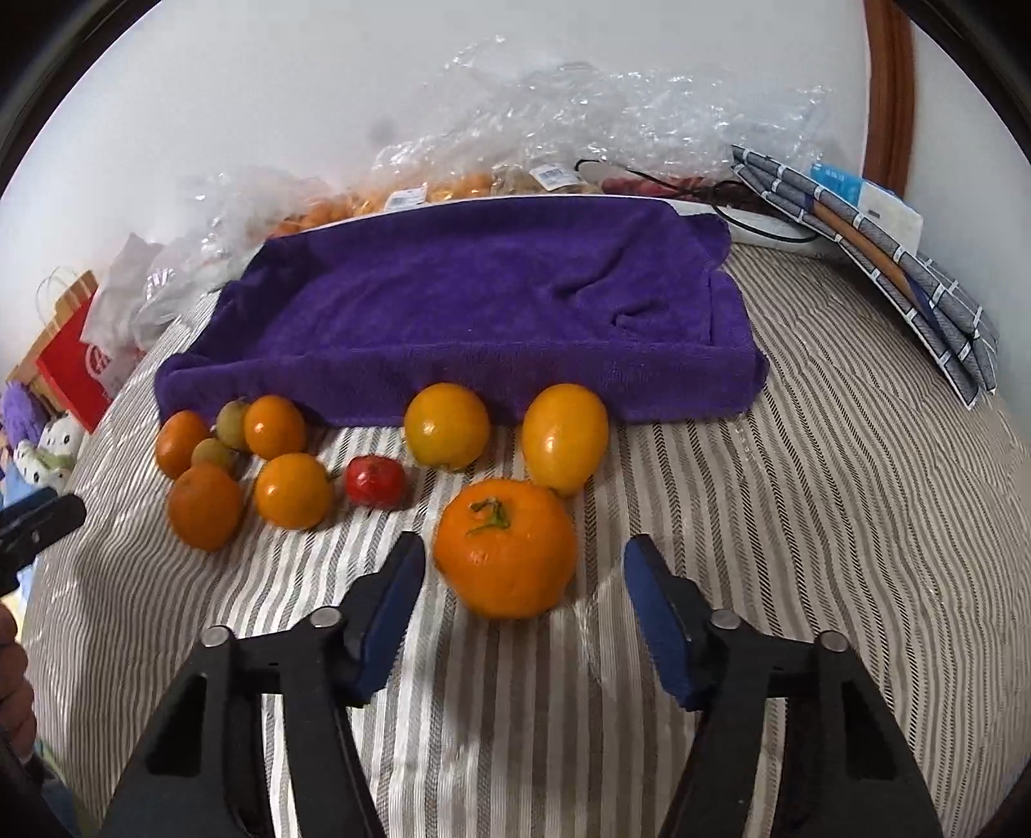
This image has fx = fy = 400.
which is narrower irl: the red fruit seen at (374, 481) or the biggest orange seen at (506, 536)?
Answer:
The red fruit
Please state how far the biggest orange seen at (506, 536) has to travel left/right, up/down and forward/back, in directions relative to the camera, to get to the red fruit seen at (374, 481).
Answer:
5.1 centimeters left; 1.0 centimeters up; 3.6 centimeters forward
